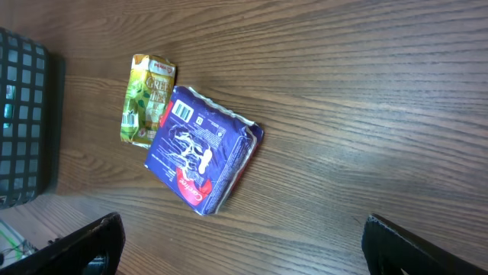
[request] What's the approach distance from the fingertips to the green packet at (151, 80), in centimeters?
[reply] 29.4 cm
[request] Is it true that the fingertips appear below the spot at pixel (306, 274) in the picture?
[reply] No
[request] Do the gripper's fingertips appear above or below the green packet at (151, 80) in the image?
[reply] Below
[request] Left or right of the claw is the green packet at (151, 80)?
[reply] Left
